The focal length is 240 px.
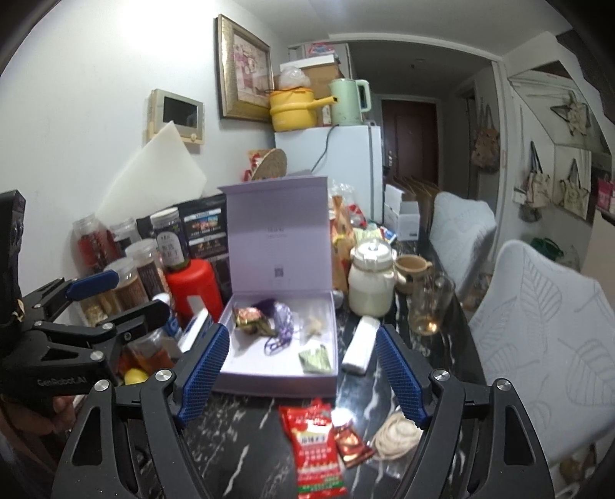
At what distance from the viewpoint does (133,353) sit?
0.315 metres

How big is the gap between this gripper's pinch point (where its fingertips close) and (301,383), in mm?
231

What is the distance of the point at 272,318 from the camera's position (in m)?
0.464

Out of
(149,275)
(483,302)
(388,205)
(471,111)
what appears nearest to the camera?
(149,275)

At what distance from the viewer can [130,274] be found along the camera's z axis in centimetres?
29.5

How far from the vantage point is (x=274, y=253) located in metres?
0.497

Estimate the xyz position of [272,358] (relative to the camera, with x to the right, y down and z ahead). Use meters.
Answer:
(-0.055, 0.178, 0.407)

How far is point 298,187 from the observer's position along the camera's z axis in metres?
0.475

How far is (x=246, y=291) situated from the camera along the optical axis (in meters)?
0.512

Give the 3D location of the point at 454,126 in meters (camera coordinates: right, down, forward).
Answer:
(2.133, -1.910, 2.427)

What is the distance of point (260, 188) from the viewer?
47.3 centimetres

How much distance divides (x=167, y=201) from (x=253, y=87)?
0.723m

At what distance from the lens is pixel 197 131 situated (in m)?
0.618

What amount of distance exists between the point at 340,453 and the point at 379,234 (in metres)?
0.660

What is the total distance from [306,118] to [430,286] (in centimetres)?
92.8

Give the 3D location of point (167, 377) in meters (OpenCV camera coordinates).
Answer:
(-0.052, 0.044, 0.071)

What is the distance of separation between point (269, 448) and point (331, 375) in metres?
0.141

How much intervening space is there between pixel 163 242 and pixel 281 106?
875 millimetres

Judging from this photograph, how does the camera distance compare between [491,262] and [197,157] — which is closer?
[197,157]

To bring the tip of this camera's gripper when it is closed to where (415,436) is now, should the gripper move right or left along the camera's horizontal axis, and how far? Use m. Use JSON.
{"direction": "right", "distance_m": 0.147}

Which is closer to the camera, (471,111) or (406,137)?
(471,111)

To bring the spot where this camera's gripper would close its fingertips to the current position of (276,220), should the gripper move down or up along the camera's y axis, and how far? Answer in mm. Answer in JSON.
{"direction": "up", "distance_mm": 124}

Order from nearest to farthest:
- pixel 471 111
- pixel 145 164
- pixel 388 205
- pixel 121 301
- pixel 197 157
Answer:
1. pixel 121 301
2. pixel 145 164
3. pixel 197 157
4. pixel 388 205
5. pixel 471 111

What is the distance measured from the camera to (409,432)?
232 mm

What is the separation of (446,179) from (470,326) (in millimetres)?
3454

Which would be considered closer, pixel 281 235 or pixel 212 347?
pixel 212 347

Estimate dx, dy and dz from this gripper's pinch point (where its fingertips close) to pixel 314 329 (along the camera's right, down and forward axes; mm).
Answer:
(22, 102, 341)
